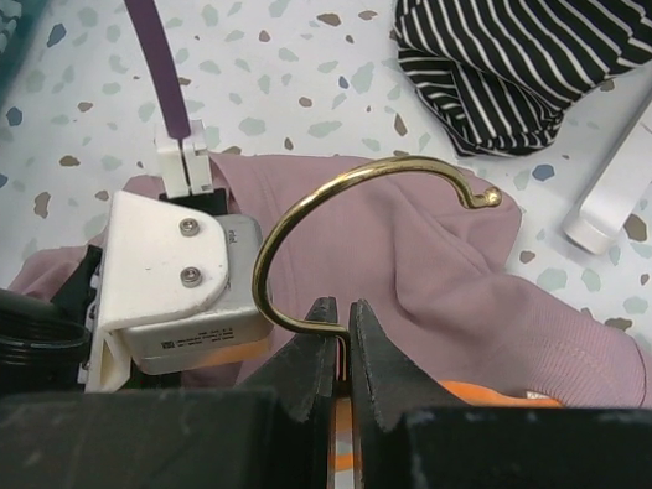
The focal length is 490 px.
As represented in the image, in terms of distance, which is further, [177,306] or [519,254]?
[519,254]

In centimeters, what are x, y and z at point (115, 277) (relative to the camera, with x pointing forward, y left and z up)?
(13.1, 5.6, -0.9)

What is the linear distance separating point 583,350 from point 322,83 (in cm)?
25.1

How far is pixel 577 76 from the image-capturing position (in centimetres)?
24.3

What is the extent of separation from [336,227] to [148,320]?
0.186m

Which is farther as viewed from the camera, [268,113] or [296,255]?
[268,113]

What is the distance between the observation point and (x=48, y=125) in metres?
0.369

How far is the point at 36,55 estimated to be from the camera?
0.386 meters

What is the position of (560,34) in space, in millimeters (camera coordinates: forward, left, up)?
(267, -131, 118)

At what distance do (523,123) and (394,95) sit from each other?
3.90 inches

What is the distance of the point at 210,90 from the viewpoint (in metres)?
0.368

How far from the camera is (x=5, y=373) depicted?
15.8 cm

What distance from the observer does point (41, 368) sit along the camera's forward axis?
0.163m

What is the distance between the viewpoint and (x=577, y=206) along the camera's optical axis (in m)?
0.314

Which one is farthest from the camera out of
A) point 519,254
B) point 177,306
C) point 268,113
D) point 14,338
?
point 268,113

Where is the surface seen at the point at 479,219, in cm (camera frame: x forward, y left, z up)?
(29.1, -9.2, 1.5)

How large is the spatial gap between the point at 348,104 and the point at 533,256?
0.169 m

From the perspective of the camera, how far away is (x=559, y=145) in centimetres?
34.0

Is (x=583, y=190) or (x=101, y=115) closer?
(x=583, y=190)

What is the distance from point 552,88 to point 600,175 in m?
0.094

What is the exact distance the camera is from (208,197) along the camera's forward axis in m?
0.156

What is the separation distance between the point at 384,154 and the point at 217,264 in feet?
0.768

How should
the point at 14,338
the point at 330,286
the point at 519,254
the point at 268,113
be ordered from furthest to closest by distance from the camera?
the point at 268,113, the point at 519,254, the point at 330,286, the point at 14,338
